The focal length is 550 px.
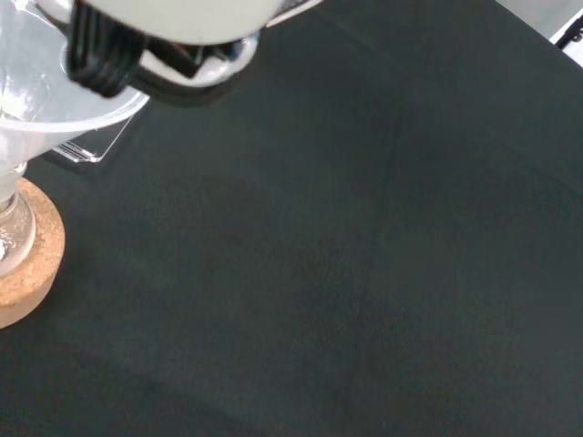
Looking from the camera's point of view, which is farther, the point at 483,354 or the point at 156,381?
the point at 483,354

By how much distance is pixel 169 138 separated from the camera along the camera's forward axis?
388mm

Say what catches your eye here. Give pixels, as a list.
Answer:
- cork ring [28,274]

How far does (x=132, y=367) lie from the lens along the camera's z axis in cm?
29.6

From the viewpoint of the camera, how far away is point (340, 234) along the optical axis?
0.423m

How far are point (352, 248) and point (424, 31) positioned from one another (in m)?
0.364

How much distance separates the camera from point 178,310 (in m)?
0.325

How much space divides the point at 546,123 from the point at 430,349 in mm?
420

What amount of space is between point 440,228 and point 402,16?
297 mm

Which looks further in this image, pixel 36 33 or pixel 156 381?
pixel 156 381

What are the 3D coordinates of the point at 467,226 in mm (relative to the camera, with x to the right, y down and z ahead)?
(158, 6, 509)

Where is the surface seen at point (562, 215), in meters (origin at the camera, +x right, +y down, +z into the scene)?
(0.288, -0.004, 0.604)

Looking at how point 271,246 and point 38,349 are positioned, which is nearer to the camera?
point 38,349

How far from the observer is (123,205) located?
34.3 centimetres

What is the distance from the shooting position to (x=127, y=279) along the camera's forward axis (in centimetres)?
32.0

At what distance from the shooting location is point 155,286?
32.6cm

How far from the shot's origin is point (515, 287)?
49.7cm

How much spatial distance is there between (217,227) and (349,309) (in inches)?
4.29
